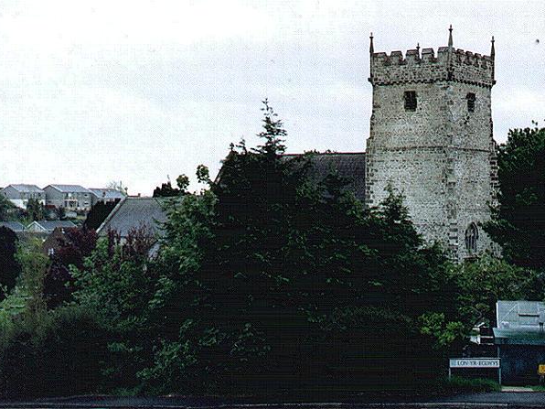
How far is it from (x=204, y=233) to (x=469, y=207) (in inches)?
797

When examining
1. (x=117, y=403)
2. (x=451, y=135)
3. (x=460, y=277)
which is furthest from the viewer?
(x=451, y=135)

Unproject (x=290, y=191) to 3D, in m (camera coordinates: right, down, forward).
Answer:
(0.54, -0.39, 31.37)

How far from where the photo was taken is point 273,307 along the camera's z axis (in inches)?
1168

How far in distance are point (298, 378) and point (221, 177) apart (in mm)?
6564

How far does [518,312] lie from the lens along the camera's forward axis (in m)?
34.4

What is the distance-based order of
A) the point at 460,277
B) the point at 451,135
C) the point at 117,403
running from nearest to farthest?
the point at 117,403
the point at 460,277
the point at 451,135

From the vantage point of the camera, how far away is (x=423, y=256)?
3333cm

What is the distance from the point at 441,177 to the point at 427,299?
15898mm

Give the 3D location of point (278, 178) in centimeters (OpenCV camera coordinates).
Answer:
(18, -78, 3127)

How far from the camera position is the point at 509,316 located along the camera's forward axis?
113ft

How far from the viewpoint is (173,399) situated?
95.3 feet

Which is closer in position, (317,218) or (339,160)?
(317,218)

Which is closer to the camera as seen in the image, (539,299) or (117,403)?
(117,403)

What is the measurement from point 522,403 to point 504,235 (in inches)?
763

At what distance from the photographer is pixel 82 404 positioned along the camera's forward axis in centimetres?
2839

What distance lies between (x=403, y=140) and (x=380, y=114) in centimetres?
160

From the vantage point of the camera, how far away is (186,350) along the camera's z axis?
97.3 feet

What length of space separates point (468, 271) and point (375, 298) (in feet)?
39.2

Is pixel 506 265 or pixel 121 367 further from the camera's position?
pixel 506 265

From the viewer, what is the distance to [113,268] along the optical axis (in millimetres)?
36364

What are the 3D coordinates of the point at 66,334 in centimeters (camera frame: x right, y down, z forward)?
(-629, 396, 3148)

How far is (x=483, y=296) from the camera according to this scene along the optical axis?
39815 mm
